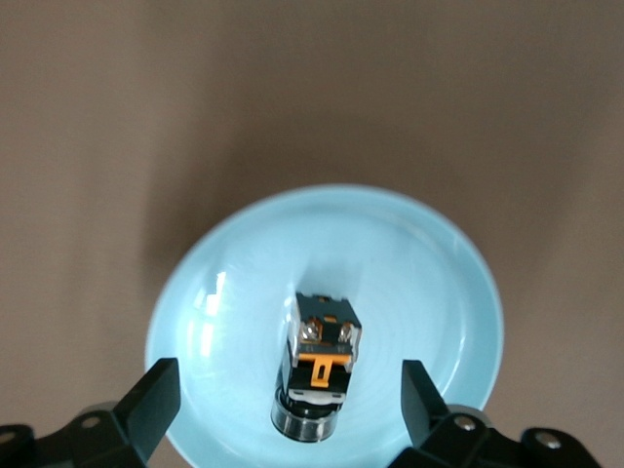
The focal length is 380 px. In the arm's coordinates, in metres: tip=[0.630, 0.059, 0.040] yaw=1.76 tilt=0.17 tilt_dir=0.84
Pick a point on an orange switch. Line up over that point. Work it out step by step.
Orange switch: pixel (320, 374)
Spot straight below the gripper: (290, 373)
Gap right in the picture ≈ 0.013 m
Gap up in the picture ≈ -0.001 m
Picture right, in the arm's axes = (cos(yaw), sin(yaw)) = (cos(1.76), sin(1.76)) = (-0.188, 0.982)
Picture up, in the arm's axes = (-sin(yaw), cos(yaw)) = (-0.982, -0.188)
Move = gap right · picture right + gap up · picture up = 0.013 · (-0.188, 0.982) + (-0.001) · (-0.982, -0.188) = (-0.001, 0.013) m
Target = tip + move = (0.630, 0.059) + (-0.001, 0.013) = (0.629, 0.072) m
Length of the move = √((-0.001)² + 0.013²) = 0.013 m
Lined up before the move (within 0.02 m)? 0.013 < 0.02, so yes
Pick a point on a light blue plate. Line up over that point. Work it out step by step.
Light blue plate: pixel (409, 264)
Spot straight below the gripper: (290, 373)
Gap right in the picture ≈ 0.064 m
Gap up in the picture ≈ 0.040 m
Picture right, in the arm's axes = (cos(yaw), sin(yaw)) = (cos(1.76), sin(1.76)) = (-0.188, 0.982)
Picture up, in the arm's axes = (-sin(yaw), cos(yaw)) = (-0.982, -0.188)
Move = gap right · picture right + gap up · picture up = 0.064 · (-0.188, 0.982) + 0.040 · (-0.982, -0.188) = (-0.051, 0.055) m
Target = tip + move = (0.630, 0.059) + (-0.051, 0.055) = (0.579, 0.114) m
Length of the move = √((-0.051)² + 0.055²) = 0.075 m
Lined up before the move (within 0.02 m)? 0.075 ≥ 0.02, so no
